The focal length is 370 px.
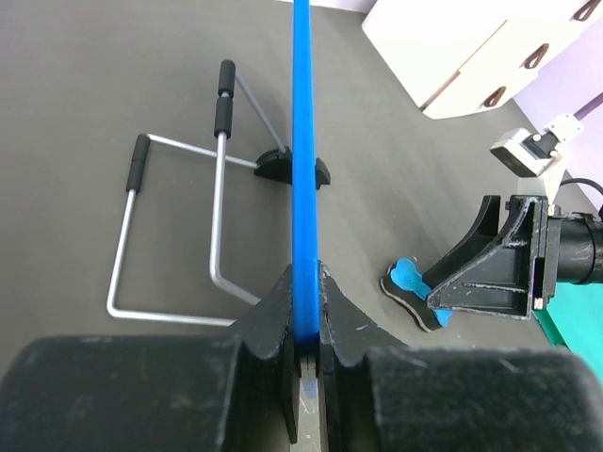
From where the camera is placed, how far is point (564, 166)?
0.32 m

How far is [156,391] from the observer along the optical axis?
0.04 meters

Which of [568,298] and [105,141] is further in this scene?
[568,298]

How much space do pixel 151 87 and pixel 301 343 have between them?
325 mm

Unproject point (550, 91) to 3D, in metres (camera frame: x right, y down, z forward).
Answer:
(0.490, -0.270, 0.729)

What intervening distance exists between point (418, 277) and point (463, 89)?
309 millimetres

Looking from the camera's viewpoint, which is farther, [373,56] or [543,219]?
[373,56]

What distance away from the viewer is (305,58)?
128 millimetres

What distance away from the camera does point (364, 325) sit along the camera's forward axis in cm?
9.1

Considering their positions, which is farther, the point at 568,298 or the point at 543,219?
the point at 568,298

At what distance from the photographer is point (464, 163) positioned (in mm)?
542

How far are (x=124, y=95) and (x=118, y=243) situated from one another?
0.473 ft

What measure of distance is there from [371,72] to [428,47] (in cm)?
8.6

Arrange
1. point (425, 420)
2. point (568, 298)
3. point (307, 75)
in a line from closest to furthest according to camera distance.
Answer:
point (425, 420)
point (307, 75)
point (568, 298)

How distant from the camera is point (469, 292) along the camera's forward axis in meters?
0.32

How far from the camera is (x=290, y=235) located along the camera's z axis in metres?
0.34

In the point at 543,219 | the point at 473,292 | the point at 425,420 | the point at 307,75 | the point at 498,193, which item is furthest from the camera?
the point at 498,193

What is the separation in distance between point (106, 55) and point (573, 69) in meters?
0.79

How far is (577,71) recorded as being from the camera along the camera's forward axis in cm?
69.0

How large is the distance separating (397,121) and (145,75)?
1.061 feet

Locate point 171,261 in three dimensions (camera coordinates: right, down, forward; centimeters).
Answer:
(-10.2, 2.6, 27.7)

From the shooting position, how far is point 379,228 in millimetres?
396

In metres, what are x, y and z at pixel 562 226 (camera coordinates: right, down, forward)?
(0.219, 0.000, 0.312)
